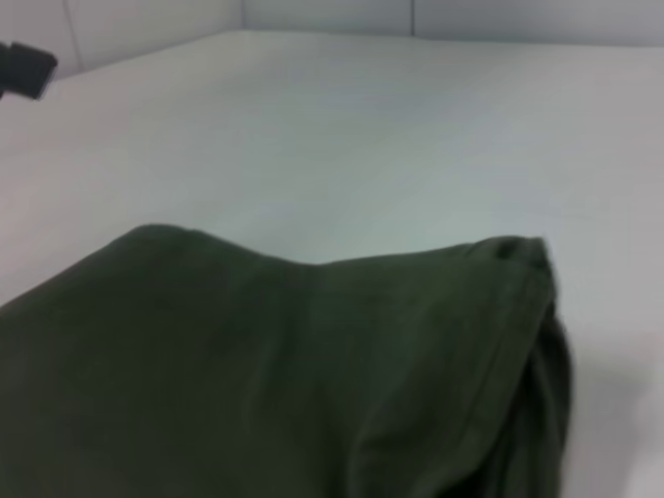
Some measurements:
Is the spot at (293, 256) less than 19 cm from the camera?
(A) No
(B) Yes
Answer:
(A) No
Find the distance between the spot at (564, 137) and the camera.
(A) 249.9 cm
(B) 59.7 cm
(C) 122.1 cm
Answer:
(B) 59.7 cm
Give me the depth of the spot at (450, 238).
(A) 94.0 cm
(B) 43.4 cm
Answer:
(B) 43.4 cm
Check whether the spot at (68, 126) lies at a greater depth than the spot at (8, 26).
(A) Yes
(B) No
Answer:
(B) No
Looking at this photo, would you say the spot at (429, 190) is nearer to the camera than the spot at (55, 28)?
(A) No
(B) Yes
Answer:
(B) Yes
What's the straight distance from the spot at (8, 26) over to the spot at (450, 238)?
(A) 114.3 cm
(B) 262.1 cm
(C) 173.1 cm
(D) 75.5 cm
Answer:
(D) 75.5 cm
